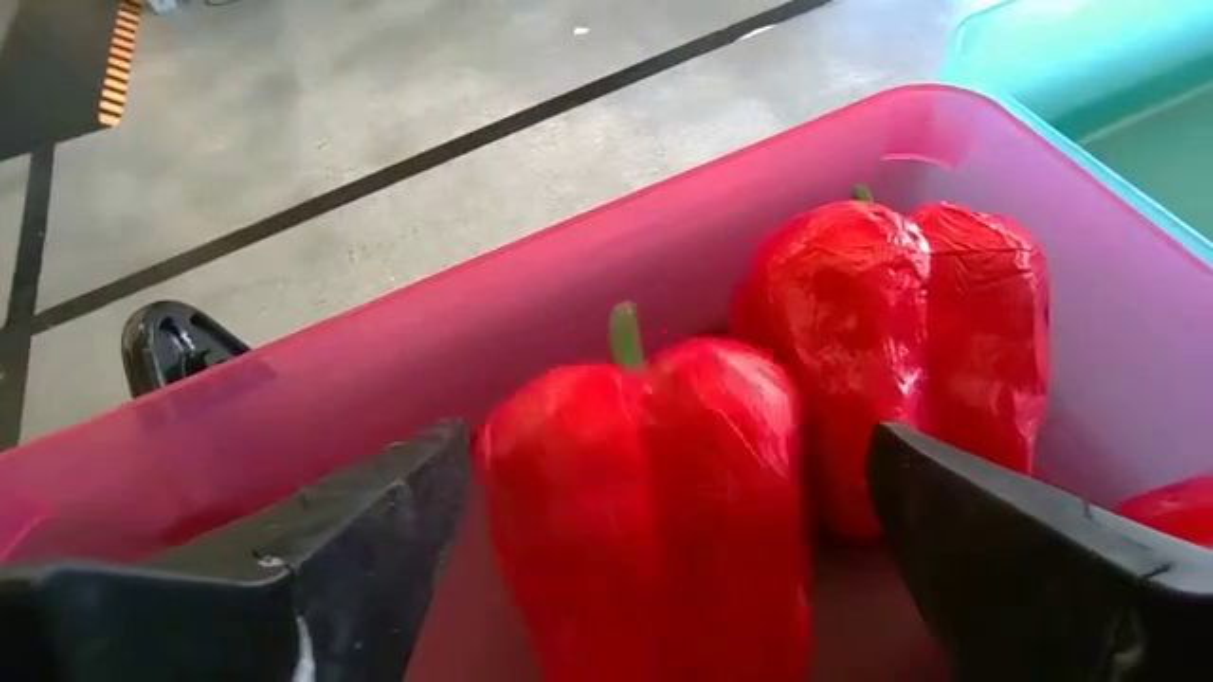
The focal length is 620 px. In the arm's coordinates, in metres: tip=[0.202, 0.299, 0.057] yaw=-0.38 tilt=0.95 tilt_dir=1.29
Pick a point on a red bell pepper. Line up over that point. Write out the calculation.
Red bell pepper: at (637, 455)
Where the gripper would land: (668, 455)
Error right in the image ≈ -0.005 m
Error up in the image ≈ -0.003 m
Image right, in the arm's axes = (cos(yaw), sin(yaw)) = (cos(-0.38), sin(-0.38)) = (0.929, -0.371)
Image up, in the arm's axes = (-sin(yaw), cos(yaw)) = (0.371, 0.929)
Move = error right * image right + error up * image up = -0.005 * (0.929, -0.371) + (-0.003) * (0.371, 0.929) = (-0.006, -0.001) m
New position = tip + move = (0.202, 0.299) + (-0.006, -0.001) = (0.196, 0.298) m
Distance to move = sqrt((-0.006)^2 + (-0.001)^2) = 0.006 m
Lined up before moving (within 0.02 m)? 0.006 < 0.02, so yes
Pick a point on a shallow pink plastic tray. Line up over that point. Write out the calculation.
Shallow pink plastic tray: at (137, 480)
Where the gripper would land: (668, 455)
Error right in the image ≈ -0.137 m
Error up in the image ≈ 0.013 m (as if seen from straight overhead; perspective puts the point's pixel below the landing spot)
Image right, in the arm's axes = (cos(yaw), sin(yaw)) = (cos(-0.38), sin(-0.38)) = (0.929, -0.371)
Image up, in the arm's axes = (-sin(yaw), cos(yaw)) = (0.371, 0.929)
Move = error right * image right + error up * image up = -0.137 * (0.929, -0.371) + 0.013 * (0.371, 0.929) = (-0.122, 0.063) m
New position = tip + move = (0.202, 0.299) + (-0.122, 0.063) = (0.080, 0.362) m
Distance to move = sqrt((-0.122)^2 + 0.063^2) = 0.137 m
Lined up before moving (within 0.02 m)? 0.137 >= 0.02, so no
